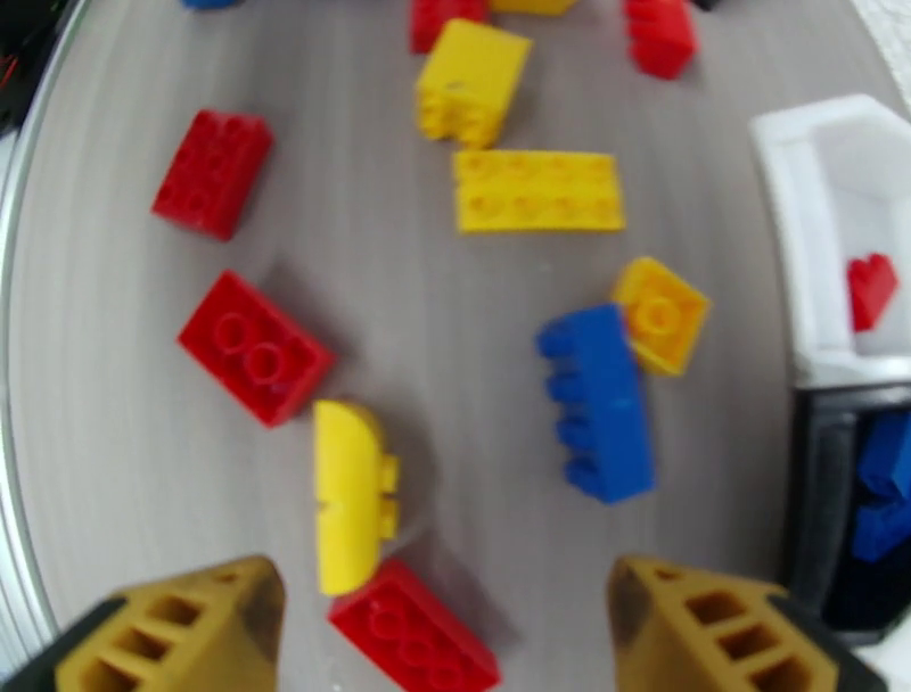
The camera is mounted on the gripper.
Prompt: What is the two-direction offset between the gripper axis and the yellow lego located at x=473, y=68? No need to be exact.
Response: 1 cm to the right and 11 cm up.

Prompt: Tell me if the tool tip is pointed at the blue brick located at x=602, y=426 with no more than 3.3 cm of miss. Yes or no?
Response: No.

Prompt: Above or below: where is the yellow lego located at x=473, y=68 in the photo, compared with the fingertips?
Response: Above.

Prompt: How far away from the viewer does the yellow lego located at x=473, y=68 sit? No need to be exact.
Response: 15 cm.

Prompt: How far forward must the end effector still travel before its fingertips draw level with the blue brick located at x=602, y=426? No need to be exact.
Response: 6 cm.

